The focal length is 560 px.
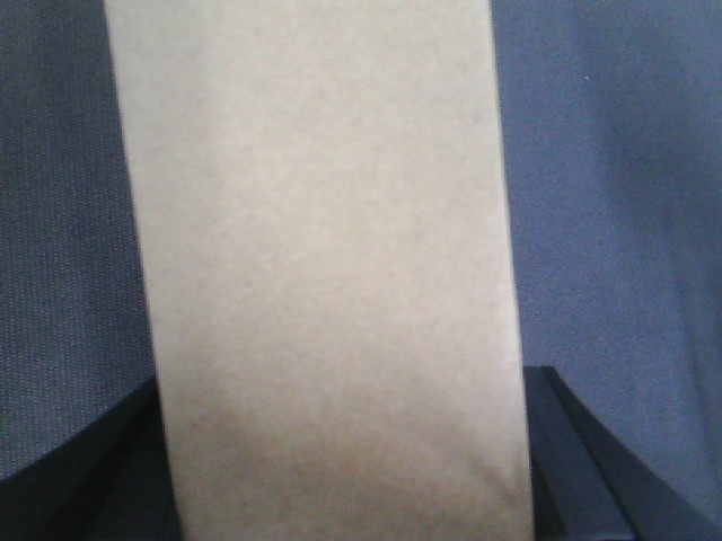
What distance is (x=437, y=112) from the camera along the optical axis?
0.252 feet

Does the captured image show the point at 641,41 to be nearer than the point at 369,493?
No

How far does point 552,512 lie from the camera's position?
0.069m

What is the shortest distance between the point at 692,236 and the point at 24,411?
0.381 meters

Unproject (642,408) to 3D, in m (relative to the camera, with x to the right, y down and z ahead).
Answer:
(0.172, 0.094, 0.333)

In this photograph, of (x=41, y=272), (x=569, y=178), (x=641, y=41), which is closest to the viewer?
(x=41, y=272)

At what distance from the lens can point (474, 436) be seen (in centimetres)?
7.7

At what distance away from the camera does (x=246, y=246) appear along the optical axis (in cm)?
7.6

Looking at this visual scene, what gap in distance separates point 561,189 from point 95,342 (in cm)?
25.2

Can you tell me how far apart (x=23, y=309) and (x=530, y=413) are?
0.212m

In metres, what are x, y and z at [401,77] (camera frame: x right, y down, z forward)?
(0.007, -0.023, 0.076)

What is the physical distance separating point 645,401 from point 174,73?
13.52 inches

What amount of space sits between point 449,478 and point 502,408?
0.012m

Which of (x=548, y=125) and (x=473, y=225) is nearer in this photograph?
(x=473, y=225)

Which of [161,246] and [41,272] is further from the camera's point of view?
[41,272]

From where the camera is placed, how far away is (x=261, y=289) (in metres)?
0.076

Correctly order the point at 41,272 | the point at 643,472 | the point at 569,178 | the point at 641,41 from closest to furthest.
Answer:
the point at 643,472 → the point at 41,272 → the point at 569,178 → the point at 641,41

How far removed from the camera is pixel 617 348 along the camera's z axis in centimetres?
32.5

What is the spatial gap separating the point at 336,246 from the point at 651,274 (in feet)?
1.071

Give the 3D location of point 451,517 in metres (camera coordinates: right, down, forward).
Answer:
(0.014, 0.036, 0.076)

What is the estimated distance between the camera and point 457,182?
7.7 centimetres

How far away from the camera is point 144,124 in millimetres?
77

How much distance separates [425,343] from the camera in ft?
0.251
